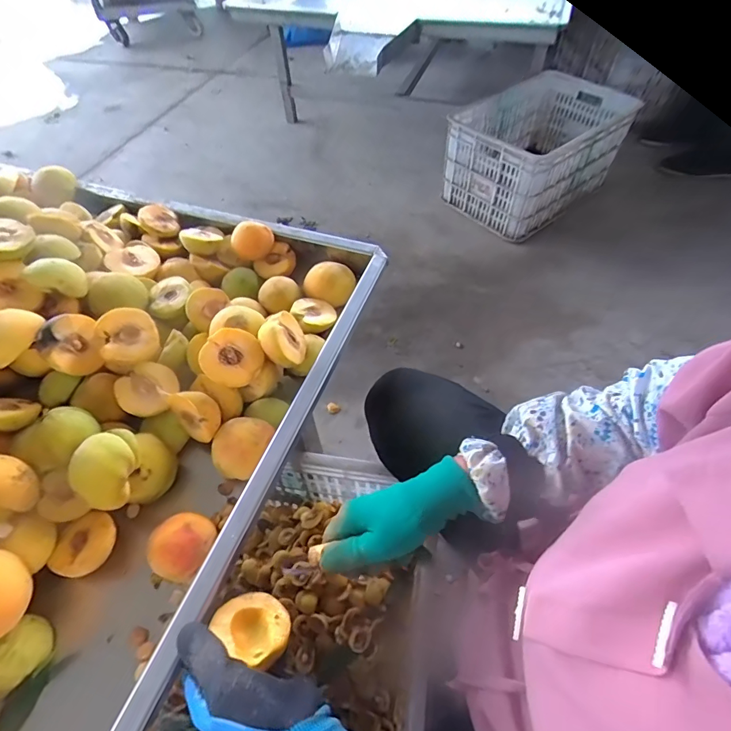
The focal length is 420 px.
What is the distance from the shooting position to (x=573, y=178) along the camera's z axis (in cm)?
125.8

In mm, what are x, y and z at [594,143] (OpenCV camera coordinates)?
(643, -625, 1186)

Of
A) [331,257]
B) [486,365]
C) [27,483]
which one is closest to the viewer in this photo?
[27,483]

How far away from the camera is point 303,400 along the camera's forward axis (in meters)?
0.47

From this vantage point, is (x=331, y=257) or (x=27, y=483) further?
(x=331, y=257)

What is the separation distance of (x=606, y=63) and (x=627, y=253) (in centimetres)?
92.9

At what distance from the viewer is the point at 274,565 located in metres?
0.69

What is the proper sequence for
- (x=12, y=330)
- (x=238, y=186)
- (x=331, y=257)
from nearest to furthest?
(x=12, y=330)
(x=331, y=257)
(x=238, y=186)

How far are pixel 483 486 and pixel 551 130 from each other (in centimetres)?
153.2

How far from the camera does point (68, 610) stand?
401 mm

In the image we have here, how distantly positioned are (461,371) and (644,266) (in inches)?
26.52

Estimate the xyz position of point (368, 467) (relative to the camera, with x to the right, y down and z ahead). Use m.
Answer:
(0.004, 0.146, 0.606)

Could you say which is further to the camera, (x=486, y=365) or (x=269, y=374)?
(x=486, y=365)

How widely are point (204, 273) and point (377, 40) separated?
1.10 m

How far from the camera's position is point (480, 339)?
3.544 ft

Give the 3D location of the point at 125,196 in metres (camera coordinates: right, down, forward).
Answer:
(-0.405, -0.286, 0.714)

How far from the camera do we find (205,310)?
53.8cm

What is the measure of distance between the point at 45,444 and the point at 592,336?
1.15 metres

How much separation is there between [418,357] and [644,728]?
2.886 feet

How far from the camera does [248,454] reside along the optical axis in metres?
0.44

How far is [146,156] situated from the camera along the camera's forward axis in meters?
1.80

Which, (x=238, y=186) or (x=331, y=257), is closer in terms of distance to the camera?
(x=331, y=257)

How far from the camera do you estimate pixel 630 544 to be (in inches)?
9.82
